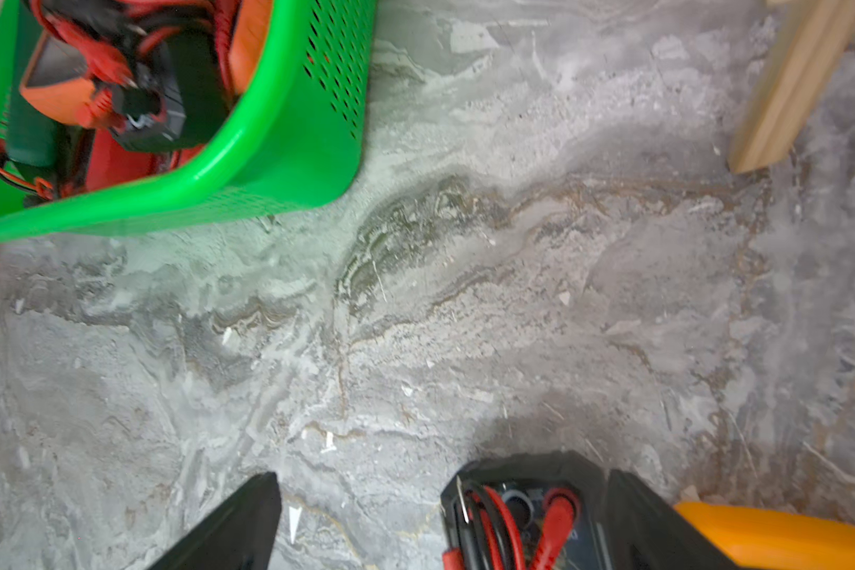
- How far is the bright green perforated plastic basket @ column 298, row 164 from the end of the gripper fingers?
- Around 16.4 centimetres, I'd say.
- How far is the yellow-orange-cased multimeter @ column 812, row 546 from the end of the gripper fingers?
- Around 10.8 centimetres, I'd say.
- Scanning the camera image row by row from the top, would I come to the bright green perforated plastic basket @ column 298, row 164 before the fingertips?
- Yes.
